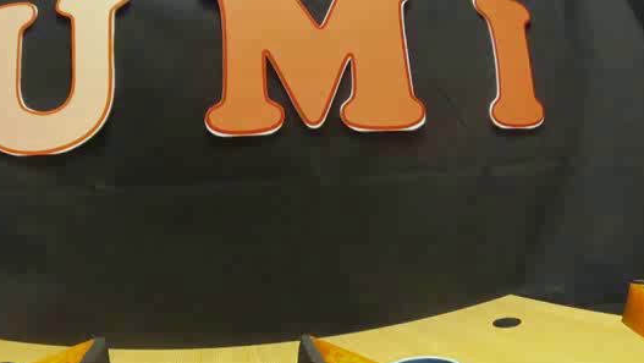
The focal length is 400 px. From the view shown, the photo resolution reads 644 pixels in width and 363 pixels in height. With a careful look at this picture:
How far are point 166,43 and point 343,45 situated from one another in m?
0.289

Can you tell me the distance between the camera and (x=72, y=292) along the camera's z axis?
1.601ft

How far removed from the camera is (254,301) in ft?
1.902

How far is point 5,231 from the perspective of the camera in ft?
1.491

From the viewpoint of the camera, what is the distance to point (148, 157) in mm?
532

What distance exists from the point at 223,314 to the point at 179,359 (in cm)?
11.0

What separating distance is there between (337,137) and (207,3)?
1.065 feet

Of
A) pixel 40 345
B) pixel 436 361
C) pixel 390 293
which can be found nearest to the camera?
pixel 436 361

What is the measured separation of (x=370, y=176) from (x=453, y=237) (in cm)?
22.0

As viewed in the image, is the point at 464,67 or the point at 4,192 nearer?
the point at 4,192

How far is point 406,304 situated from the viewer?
66.4 centimetres

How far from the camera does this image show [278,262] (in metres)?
0.596

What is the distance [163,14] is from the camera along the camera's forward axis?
52.9 centimetres

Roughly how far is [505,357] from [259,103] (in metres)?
0.546

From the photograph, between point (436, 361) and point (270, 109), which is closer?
point (436, 361)

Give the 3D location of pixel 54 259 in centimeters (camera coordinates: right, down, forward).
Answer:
(-39.7, 14.2, 48.1)

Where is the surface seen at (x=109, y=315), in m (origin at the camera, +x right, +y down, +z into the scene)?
(-0.313, 0.243, 0.504)

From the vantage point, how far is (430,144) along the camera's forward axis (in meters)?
0.685

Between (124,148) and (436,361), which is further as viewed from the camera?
(124,148)

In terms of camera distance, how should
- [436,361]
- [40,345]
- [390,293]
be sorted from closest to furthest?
[436,361] → [40,345] → [390,293]

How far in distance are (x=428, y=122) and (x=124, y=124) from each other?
51.0 centimetres

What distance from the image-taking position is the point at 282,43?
1.924ft

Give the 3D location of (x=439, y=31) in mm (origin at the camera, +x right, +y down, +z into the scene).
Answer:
(248, -321, 695)
